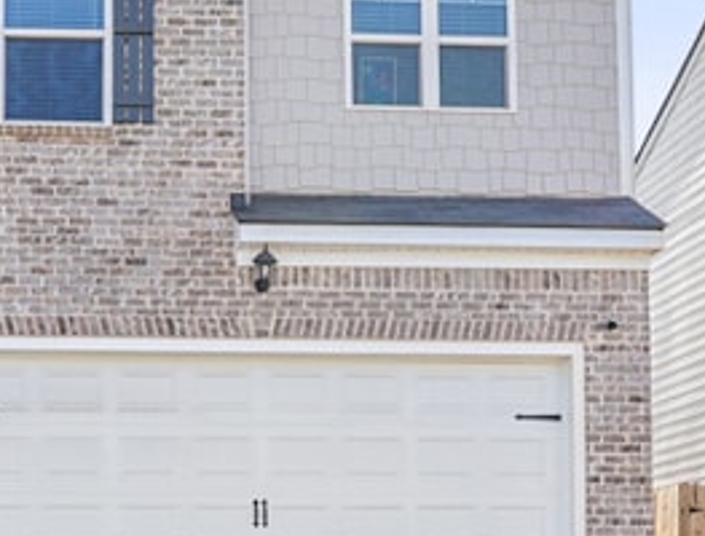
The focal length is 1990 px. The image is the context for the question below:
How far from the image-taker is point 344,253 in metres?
15.1

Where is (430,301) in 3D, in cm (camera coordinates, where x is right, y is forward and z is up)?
(58, 1523, -25)

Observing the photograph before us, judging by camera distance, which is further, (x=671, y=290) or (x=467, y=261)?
(x=671, y=290)

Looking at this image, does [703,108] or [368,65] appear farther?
[703,108]

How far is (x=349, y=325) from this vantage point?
15117 millimetres

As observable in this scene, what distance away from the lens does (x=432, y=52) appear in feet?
52.3

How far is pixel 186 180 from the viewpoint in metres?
15.0

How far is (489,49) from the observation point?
16027 mm

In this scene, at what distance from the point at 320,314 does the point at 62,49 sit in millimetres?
2807

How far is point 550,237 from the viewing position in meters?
15.2

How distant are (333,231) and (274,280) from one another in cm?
57

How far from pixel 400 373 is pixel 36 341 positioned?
9.15ft

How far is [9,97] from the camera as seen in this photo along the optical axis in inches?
586

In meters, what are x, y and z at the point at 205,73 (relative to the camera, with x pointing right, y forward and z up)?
(-1.12, 15.17, 1.48)

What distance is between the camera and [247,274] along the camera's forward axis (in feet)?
49.2

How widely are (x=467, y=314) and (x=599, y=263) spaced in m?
1.08

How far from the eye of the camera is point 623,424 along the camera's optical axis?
607 inches

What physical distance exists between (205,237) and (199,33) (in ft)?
5.16

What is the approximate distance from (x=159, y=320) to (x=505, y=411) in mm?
2744

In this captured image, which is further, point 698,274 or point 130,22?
point 698,274

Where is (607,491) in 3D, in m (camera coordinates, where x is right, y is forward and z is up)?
(1.92, 15.36, -1.69)
